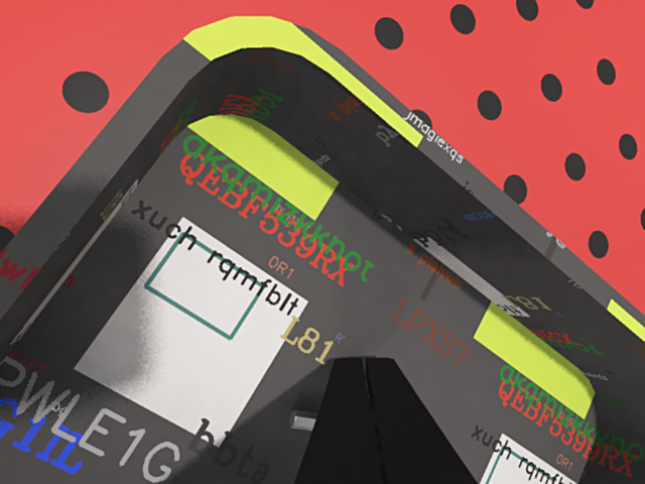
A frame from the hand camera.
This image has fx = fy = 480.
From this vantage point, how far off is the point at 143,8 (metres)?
approx. 0.115 m
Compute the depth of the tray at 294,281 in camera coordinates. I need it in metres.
approx. 0.121 m
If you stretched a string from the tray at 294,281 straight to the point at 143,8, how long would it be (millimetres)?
approx. 75 mm
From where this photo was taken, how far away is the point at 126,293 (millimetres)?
approx. 107 mm
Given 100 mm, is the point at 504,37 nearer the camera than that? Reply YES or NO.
NO
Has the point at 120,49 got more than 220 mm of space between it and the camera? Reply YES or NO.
NO
